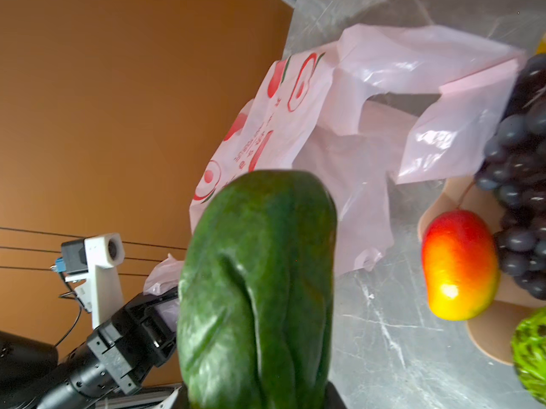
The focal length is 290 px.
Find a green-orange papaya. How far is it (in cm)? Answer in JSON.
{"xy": [255, 295], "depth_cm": 7.0}
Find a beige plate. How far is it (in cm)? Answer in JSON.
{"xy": [490, 339], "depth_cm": 21.9}
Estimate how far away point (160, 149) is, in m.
0.635
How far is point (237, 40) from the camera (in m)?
0.654
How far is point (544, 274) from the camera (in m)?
0.207
